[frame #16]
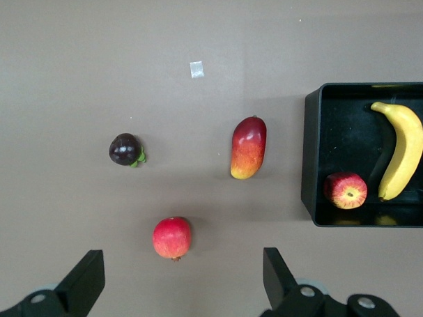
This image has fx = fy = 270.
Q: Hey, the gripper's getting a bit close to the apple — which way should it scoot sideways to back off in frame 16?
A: left
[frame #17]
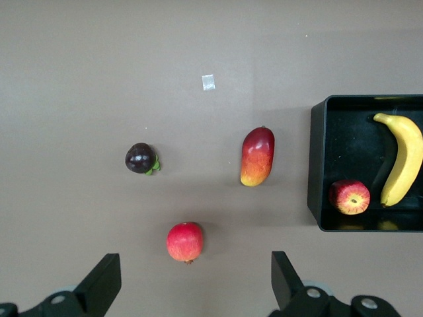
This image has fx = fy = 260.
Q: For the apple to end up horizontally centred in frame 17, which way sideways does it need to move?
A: left
